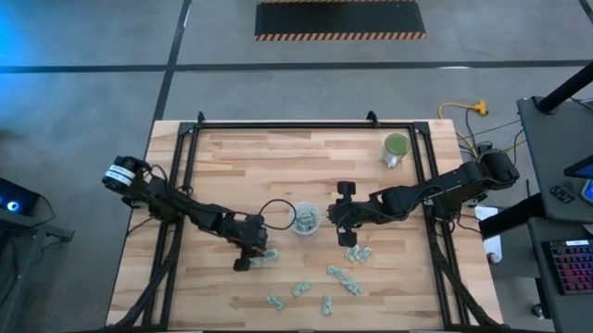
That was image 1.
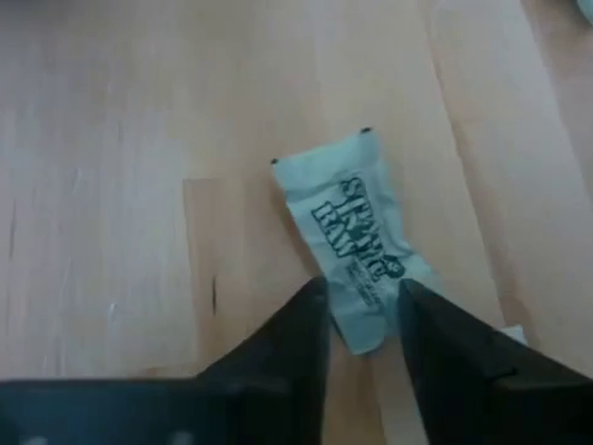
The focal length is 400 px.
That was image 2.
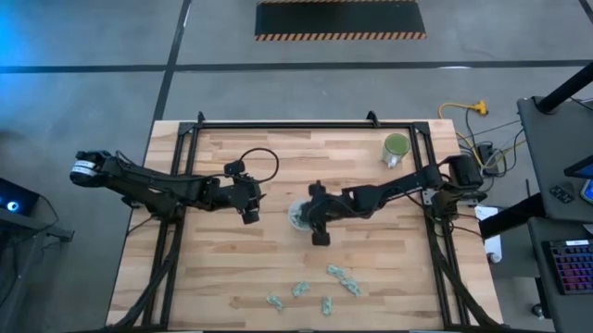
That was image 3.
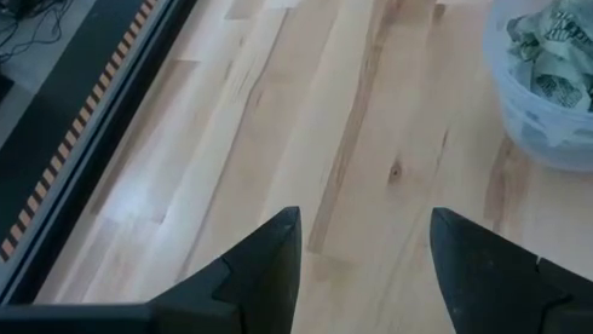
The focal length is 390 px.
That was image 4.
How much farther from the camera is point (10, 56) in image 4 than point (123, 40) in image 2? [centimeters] 224.7 cm.
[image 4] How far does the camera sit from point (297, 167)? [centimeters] 30.2 cm.
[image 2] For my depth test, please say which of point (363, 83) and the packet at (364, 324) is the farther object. Point (363, 83).
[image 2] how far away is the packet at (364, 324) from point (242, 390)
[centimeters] 6.9 cm.
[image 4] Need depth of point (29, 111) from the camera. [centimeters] 198.4 cm.
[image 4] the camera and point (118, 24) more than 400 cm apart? Nope.
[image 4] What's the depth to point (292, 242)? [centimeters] 8.9 cm.
